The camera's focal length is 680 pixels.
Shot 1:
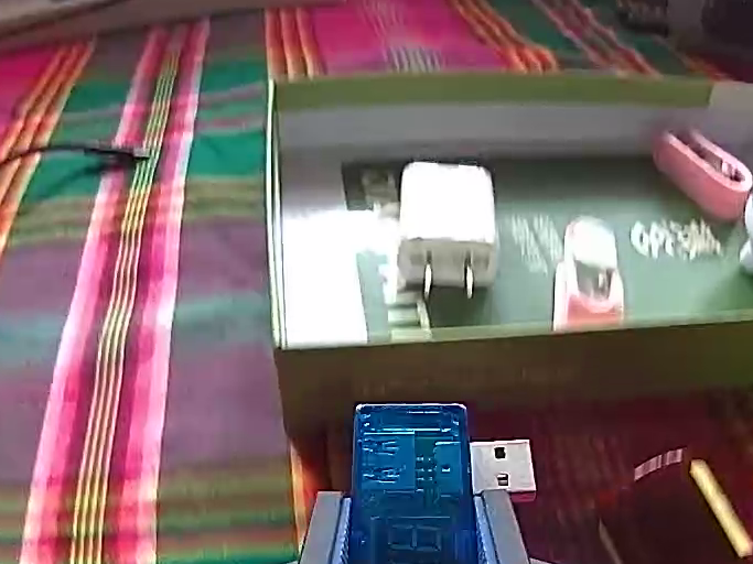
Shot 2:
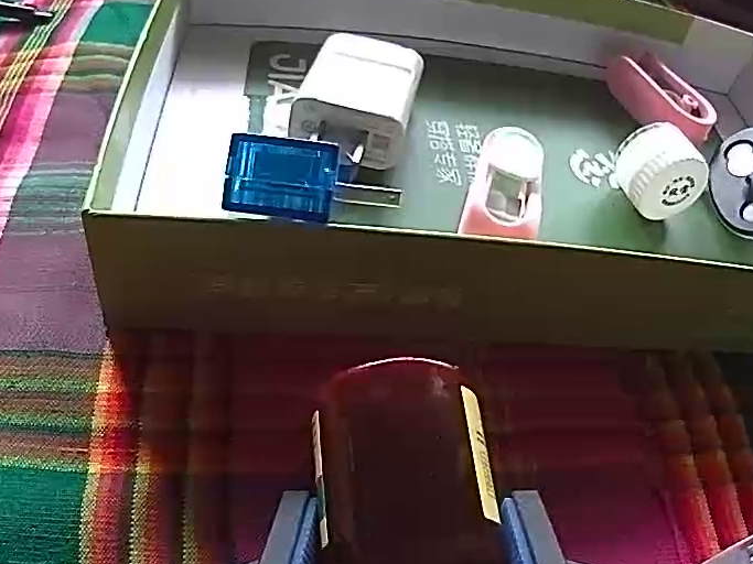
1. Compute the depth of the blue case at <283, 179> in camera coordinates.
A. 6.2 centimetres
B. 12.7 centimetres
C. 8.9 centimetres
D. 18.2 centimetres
B
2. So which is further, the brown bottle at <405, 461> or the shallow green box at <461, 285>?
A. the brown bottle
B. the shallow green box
B
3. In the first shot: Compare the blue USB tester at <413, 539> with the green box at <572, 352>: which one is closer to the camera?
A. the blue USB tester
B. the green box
A
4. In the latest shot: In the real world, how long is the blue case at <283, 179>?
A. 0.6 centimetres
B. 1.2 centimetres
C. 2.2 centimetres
C
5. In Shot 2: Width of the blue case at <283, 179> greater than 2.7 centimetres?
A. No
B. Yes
A
